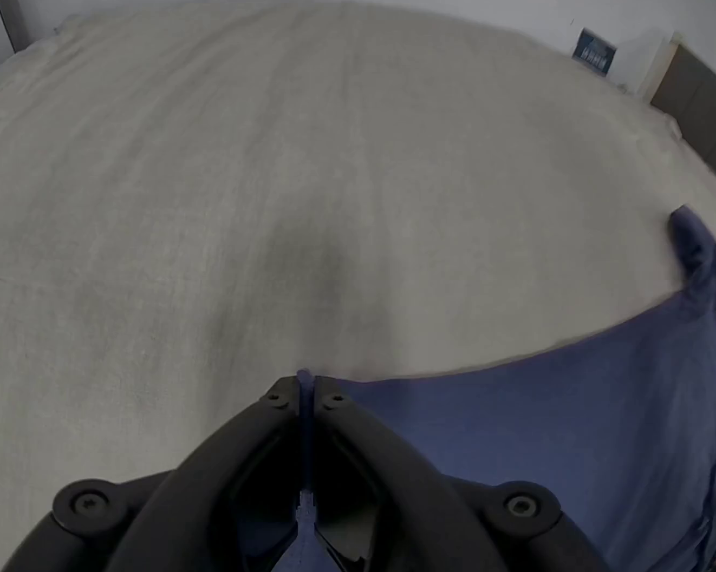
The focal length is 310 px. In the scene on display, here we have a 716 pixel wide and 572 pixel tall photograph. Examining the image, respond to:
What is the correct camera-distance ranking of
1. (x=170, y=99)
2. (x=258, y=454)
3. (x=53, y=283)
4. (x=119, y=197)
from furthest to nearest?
1. (x=170, y=99)
2. (x=119, y=197)
3. (x=53, y=283)
4. (x=258, y=454)

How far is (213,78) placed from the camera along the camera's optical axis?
228 millimetres

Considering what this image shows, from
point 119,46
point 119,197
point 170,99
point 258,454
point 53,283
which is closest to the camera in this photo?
point 258,454

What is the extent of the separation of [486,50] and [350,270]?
1.718 ft

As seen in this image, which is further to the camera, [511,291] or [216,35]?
[216,35]

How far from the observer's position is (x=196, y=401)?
120mm

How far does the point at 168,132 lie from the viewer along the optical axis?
7.31 inches

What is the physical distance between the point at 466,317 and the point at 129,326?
6.98 inches

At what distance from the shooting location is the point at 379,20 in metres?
0.403

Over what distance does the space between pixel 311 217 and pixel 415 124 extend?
0.136m

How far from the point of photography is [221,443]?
0.068m

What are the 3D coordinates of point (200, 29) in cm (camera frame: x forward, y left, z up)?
(30.5, 22.4, 38.4)

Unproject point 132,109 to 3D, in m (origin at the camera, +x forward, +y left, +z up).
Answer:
(0.194, 0.203, 0.159)

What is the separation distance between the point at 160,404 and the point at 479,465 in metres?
0.153

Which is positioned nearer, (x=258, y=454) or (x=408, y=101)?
(x=258, y=454)

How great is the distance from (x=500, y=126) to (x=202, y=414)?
1.104 ft

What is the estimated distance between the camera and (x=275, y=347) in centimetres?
13.9

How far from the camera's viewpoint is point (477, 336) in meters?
0.160

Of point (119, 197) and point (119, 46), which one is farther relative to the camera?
point (119, 46)

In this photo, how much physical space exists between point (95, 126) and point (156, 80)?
8.9 centimetres

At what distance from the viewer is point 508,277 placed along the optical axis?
0.181 m

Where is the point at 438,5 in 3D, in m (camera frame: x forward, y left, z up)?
(0.553, -0.250, 0.705)

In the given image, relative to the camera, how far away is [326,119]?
0.216 m
